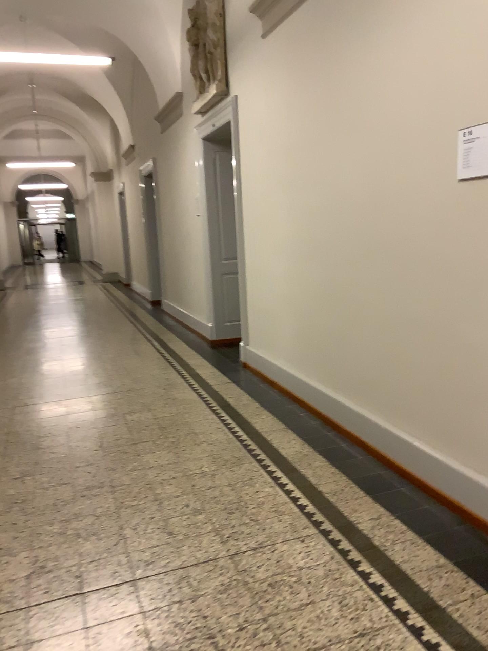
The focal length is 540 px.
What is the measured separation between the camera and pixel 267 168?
4340mm

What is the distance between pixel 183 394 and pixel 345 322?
5.64 feet

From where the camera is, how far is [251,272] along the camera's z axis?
4.88m

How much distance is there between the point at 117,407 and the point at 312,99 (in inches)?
105

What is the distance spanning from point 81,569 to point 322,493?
1205 mm

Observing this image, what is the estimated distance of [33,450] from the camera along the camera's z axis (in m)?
3.48

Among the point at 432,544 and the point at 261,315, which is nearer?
the point at 432,544

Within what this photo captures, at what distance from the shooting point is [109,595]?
2.06m

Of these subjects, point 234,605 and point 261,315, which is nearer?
point 234,605

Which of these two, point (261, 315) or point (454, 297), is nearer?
point (454, 297)

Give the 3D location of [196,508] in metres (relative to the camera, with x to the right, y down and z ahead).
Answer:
(-0.23, 0.94, 2.65)

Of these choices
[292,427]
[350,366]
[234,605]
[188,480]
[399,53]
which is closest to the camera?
[234,605]

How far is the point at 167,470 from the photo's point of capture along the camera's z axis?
3.09 metres

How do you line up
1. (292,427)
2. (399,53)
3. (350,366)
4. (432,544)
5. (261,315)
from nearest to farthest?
(432,544) < (399,53) < (350,366) < (292,427) < (261,315)

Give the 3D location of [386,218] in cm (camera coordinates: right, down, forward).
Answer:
(77, -53, 288)

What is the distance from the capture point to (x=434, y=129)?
2.45 metres

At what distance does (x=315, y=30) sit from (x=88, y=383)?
11.1 feet

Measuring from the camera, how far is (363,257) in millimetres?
3133

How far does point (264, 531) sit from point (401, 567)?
610 millimetres

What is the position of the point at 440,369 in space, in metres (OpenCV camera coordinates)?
(0.95, 0.24, 2.59)

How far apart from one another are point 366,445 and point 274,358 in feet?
4.73

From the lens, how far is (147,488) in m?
2.88

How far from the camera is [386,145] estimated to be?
9.22ft
